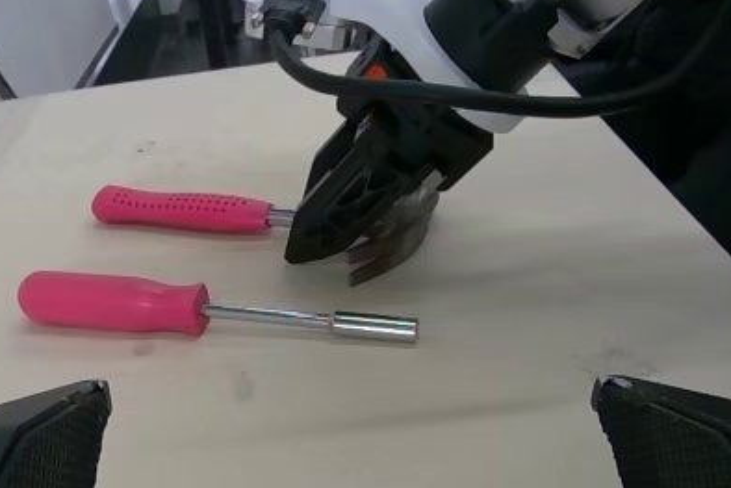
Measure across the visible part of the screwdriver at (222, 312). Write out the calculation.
Physical size ≈ 17.4 cm
Endpoints: (19, 295), (418, 329)
Apparent size = sqrt((418 - 19)^2 + (329 - 295)^2) = 400 px
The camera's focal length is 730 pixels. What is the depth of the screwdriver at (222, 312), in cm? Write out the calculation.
Depth = focal length * physical size / apparent size = 730 * 17.4 / 400 = 31.8 cm
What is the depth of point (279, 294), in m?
0.316
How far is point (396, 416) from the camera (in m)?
0.252
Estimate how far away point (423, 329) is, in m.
0.283
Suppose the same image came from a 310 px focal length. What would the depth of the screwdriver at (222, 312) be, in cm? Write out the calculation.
Depth = focal length * physical size / apparent size = 310 * 17.4 / 400 = 13.5 cm
